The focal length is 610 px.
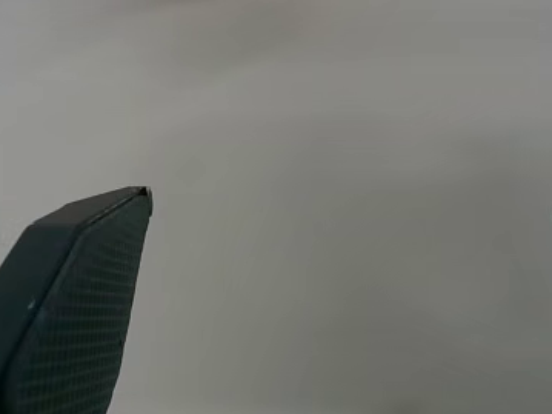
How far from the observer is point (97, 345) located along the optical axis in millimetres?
79

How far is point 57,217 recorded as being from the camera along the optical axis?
0.080 metres

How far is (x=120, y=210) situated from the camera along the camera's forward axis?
0.088 metres

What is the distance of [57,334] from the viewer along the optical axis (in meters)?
0.068

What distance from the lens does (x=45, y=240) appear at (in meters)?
0.073

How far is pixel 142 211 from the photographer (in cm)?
9.9

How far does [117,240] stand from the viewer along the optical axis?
0.284 feet

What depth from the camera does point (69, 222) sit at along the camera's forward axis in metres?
0.077
